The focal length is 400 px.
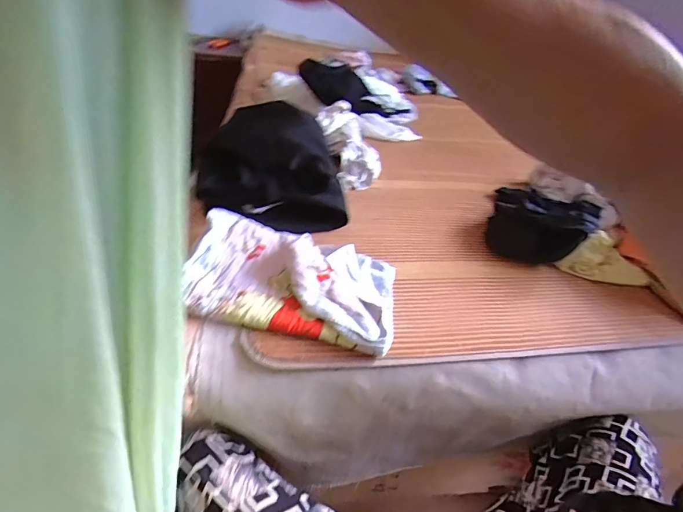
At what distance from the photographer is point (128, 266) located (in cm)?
20.9

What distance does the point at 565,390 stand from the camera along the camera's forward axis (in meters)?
0.543

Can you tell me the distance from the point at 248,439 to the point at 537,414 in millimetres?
387

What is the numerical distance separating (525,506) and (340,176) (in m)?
0.632

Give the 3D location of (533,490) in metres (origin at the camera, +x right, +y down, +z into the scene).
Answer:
(0.257, 0.313, 0.530)

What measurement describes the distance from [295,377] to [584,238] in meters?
0.556

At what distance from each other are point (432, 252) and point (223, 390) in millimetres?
425

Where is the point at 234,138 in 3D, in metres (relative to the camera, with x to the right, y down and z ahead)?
(-0.194, -0.215, 0.723)

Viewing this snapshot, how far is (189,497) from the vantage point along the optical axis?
43.4 cm

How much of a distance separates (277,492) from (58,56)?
46.1cm

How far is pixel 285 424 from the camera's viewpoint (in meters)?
0.492

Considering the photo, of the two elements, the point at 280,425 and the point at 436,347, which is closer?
the point at 280,425

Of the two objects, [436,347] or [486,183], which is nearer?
[436,347]

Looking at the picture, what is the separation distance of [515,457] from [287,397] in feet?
1.600

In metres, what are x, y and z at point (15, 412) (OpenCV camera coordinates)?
(-0.158, 0.076, 0.192)

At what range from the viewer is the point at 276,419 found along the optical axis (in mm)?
489

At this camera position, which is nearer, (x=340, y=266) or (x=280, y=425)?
(x=280, y=425)

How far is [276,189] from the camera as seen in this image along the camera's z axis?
702 millimetres

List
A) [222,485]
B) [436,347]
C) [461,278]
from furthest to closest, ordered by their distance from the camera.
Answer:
[461,278]
[436,347]
[222,485]

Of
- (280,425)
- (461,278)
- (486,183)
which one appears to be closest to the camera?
(280,425)

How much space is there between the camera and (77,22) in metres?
0.154

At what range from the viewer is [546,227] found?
712 mm

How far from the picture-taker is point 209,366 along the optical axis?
49.0 centimetres
